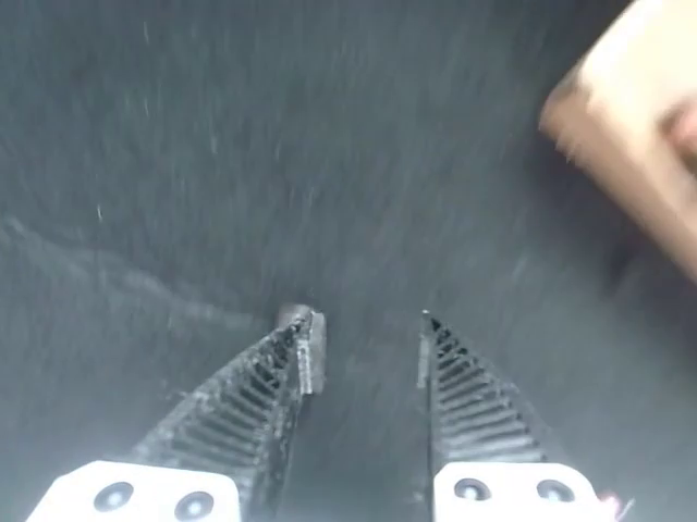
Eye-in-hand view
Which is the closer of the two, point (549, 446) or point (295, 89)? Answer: Point (549, 446)
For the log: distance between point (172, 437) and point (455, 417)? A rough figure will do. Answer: About 5 cm
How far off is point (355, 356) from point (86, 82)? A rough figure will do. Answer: About 16 cm
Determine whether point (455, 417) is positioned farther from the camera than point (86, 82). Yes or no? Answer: No
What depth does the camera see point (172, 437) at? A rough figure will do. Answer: About 9 cm
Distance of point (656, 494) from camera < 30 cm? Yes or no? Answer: Yes
